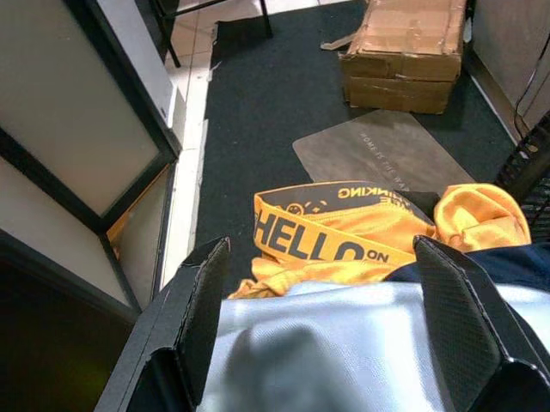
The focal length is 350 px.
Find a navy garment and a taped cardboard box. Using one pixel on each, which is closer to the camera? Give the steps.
Navy garment: pixel (520, 265), depth ≈ 14.3 cm
Taped cardboard box: pixel (401, 60), depth ≈ 85.0 cm
Depths: 14.3 < 85.0
Closer: navy garment
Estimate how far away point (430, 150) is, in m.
0.882
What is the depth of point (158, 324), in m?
0.071
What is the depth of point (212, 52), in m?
1.276
